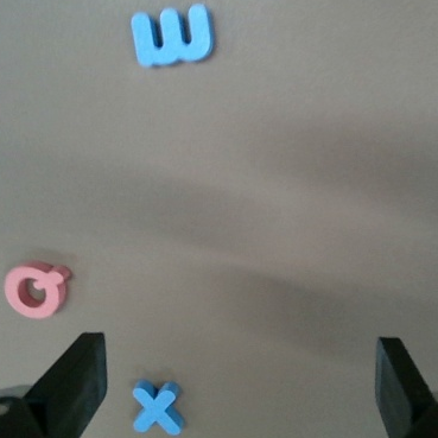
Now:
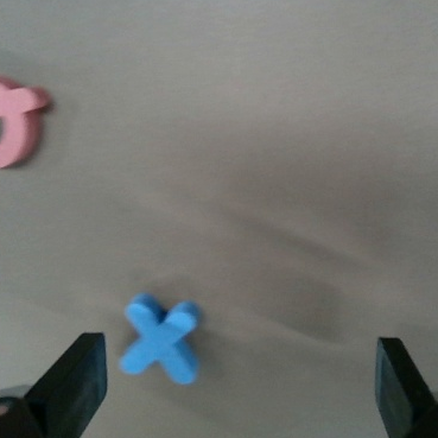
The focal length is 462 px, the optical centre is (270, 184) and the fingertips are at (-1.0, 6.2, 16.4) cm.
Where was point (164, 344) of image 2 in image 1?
[159, 411]
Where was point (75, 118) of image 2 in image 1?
[87, 280]
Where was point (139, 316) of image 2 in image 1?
[141, 394]
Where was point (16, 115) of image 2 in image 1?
[52, 286]
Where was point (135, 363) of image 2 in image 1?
[142, 425]
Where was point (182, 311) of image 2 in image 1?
[168, 388]
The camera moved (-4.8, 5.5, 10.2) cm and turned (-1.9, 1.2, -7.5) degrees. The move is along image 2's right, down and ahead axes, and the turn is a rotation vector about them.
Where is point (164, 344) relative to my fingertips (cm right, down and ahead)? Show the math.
Same point in image 1: (159, 411)
Lens distortion: small
With the camera's turn undone = (159, 411) rotated by (1.9, -1.2, 7.5) degrees = (123, 377)
Parallax in x = 123 - 164 = -41 px
Pixels from centre = 123 - 270 = -147 px
Depth = (focal length · move right - pixels from centre · move ahead) / parallax = (462 · (-4.8) - (-147) · 10.2) / (-41) = (-2217.6 - (-1499.4)) / (-41) = -718.2 / (-41) = 17.5 cm
Right of the camera = (x - centre x) · depth / focal length = (164 - 270) · 17.5 / 462 = -4.0 cm
Down from the camera = (y - centre y) · depth / focal length = (344 - 184) · 17.5 / 462 = 6.1 cm
From the fingertips = (right, down, depth) - fingertips = (-4.0, 6.1, 17.5) - (-1.0, 6.2, 16.4) = (-3.0, -0.1, 1.1) cm
Between the fingers? maybe
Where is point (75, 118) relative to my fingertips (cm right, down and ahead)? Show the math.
Same point in image 1: (87, 280)
Lens distortion: small
With the camera's turn undone = (87, 280) rotated by (1.9, -1.2, 7.5) degrees = (67, 240)
Parallax in y = 240 - 118 = 122 px
Pixels from centre = 240 - 184 = 56 px
Depth = (focal length · move down - pixels from centre · move ahead) / parallax = (462 · 5.5 - 56 · 10.2) / 122 = (2541 - 571.2) / 122 = 1969.8 / 122 = 16.1 cm
Right of the camera = (x - centre x) · depth / focal length = (75 - 270) · 16.1 / 462 = -6.8 cm
Down from the camera = (y - centre y) · depth / focal length = (118 - 184) · 16.1 / 462 = -2.3 cm
From the fingertips = (right, down, depth) - fingertips = (-6.8, -2.3, 16.1) - (-1.0, 6.2, 16.4) = (-5.8, -8.5, -0.3) cm
Between the fingers? no
